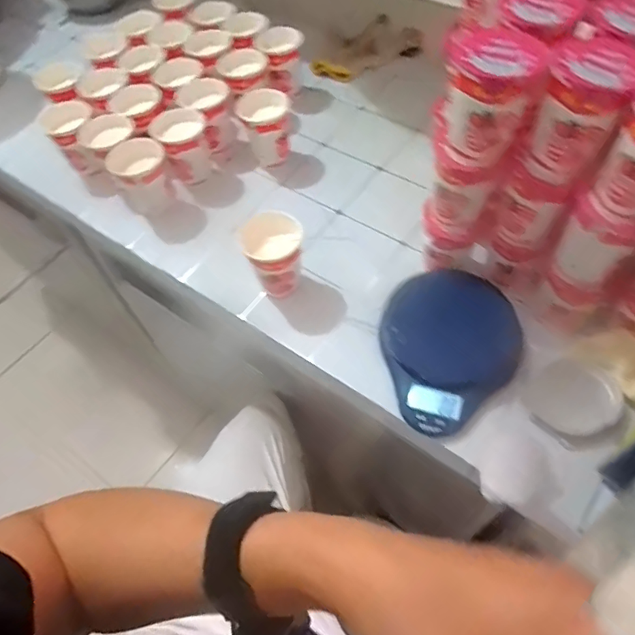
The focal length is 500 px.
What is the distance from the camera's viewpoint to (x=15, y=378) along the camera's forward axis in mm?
1587

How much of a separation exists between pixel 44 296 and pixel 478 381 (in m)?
1.604

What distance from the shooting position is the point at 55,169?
2.994 ft

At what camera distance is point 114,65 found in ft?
2.480

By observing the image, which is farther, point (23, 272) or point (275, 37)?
point (23, 272)

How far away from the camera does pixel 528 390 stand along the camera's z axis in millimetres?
497

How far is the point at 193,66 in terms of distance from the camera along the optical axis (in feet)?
2.405

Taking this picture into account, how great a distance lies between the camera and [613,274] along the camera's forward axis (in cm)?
44.6

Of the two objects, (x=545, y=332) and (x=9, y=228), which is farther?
(x=9, y=228)

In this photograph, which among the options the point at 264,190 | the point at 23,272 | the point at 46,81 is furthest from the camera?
the point at 23,272

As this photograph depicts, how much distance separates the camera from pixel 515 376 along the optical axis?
0.507 m

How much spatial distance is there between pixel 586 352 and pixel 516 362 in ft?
0.226

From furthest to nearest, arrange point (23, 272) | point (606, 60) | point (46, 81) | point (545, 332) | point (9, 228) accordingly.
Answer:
point (23, 272), point (9, 228), point (46, 81), point (545, 332), point (606, 60)

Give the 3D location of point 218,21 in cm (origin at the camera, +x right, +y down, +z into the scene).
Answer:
(-15.6, -46.7, 78.9)

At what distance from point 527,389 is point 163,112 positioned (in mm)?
574

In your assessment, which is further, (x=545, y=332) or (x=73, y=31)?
(x=73, y=31)

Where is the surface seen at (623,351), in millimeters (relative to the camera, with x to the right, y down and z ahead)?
(304, 34, 498)

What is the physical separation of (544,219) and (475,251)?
84 mm

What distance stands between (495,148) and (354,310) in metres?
0.227

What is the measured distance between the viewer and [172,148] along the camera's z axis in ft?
2.083

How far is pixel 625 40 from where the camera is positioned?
382 millimetres

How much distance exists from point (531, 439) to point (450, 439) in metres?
0.075

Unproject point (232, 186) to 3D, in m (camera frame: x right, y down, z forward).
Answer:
(-0.121, -0.187, 0.714)
